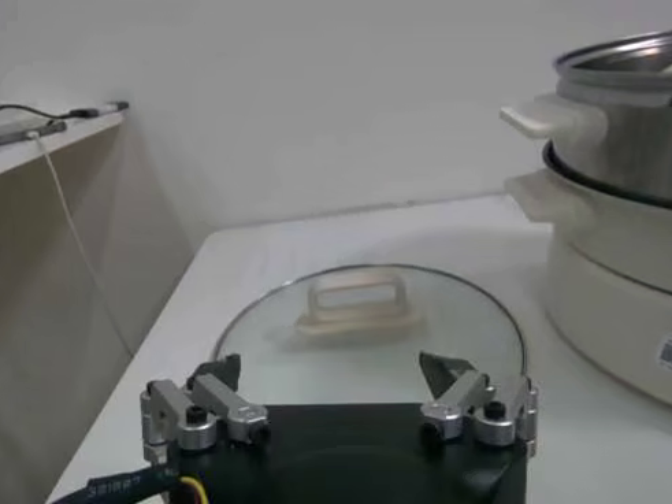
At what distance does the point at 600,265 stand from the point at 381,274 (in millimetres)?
166

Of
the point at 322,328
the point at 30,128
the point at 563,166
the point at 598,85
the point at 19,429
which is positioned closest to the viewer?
the point at 598,85

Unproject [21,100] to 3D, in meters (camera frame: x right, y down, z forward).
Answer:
(-0.499, -0.240, 0.679)

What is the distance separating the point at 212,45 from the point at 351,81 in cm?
20.7

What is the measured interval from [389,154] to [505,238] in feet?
0.731

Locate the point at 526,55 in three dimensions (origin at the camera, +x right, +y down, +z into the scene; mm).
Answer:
(262, -271, 638)

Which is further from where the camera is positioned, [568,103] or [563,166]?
[563,166]

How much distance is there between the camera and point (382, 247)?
1.981 ft

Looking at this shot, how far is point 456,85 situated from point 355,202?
0.738ft

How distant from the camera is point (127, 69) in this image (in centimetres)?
65.7

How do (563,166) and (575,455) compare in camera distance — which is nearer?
(575,455)

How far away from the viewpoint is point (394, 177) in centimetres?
71.6

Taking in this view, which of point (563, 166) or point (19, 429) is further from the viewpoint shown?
point (19, 429)

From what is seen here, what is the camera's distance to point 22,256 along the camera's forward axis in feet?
2.544

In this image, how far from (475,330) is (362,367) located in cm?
11.3

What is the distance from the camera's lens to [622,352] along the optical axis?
32.7 cm

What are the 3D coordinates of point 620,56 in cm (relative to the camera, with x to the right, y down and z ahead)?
(25.4, -17.4, 41.7)

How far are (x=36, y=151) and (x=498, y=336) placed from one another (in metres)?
0.514

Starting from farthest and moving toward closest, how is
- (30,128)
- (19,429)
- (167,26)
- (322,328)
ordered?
1. (19,429)
2. (167,26)
3. (30,128)
4. (322,328)

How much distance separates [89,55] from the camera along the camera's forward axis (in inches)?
25.58

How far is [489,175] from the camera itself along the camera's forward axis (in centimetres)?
71.3

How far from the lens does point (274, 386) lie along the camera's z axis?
38.6 centimetres

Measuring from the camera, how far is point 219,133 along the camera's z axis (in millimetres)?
692
